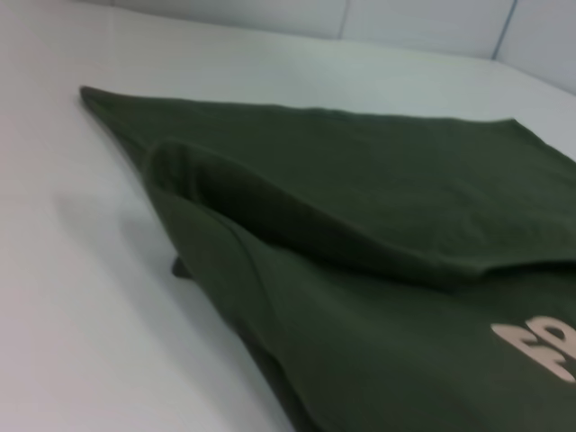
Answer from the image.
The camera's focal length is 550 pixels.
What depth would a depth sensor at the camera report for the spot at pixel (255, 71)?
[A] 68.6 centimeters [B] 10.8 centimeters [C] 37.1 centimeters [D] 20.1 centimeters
[A] 68.6 centimeters
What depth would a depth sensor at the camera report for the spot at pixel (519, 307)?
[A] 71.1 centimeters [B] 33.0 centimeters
[B] 33.0 centimeters
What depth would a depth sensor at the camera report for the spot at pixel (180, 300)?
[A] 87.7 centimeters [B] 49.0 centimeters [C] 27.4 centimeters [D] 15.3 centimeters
[C] 27.4 centimeters
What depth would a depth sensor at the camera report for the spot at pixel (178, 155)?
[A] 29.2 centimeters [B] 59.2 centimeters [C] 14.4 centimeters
[A] 29.2 centimeters
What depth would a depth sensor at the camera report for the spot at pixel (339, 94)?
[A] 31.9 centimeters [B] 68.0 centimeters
[B] 68.0 centimeters
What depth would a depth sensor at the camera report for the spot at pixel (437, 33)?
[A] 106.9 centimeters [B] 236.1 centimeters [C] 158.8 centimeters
[A] 106.9 centimeters
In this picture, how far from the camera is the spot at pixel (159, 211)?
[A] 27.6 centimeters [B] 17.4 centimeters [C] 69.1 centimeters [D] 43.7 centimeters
[A] 27.6 centimeters
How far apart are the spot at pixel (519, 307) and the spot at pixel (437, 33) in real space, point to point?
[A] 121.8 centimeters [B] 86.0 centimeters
[B] 86.0 centimeters
